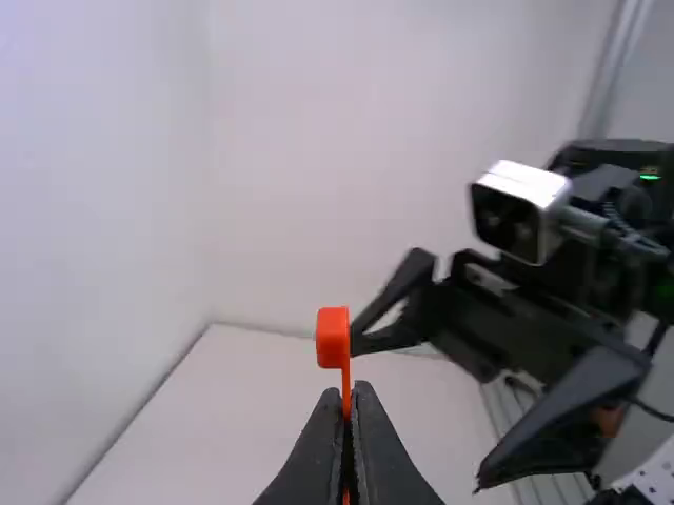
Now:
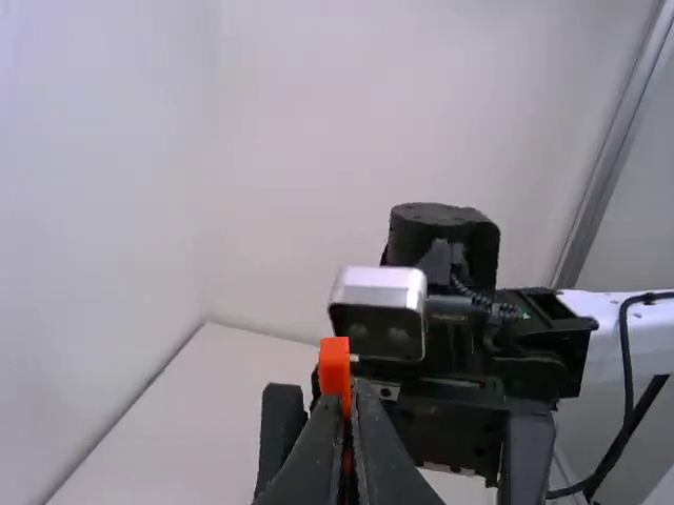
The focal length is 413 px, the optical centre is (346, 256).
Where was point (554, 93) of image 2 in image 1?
[531, 81]
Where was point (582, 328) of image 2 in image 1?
moved
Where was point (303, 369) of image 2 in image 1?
[307, 364]
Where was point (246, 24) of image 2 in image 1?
[231, 35]
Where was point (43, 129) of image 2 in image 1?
[44, 149]
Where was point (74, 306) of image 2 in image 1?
[83, 313]
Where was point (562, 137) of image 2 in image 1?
[543, 123]
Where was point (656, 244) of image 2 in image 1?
hidden
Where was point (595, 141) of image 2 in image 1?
[575, 125]
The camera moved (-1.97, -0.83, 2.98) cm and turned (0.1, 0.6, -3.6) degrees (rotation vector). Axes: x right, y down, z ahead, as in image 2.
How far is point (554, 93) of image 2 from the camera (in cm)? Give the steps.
Same point in image 1: (531, 81)
Lens distortion: small
With the camera's turn undone = (531, 81) rotated by (-0.1, -0.6, 3.6) degrees = (536, 94)
Disparity in x = 536 - 554 = -18 px
Pixels from centre = 536 - 346 = 190 px
Depth = (focal length × move right - pixels from centre × move ahead) / disparity = (413 × (-1.97) - 190 × 2.98) / (-18) = (-813.61 - 566.2) / (-18) = -1379.81 / (-18) = 76.7 cm
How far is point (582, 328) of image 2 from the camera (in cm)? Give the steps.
Same point in image 1: it moved, so can't triangulate
Depth by eye ≈ 27.0 cm
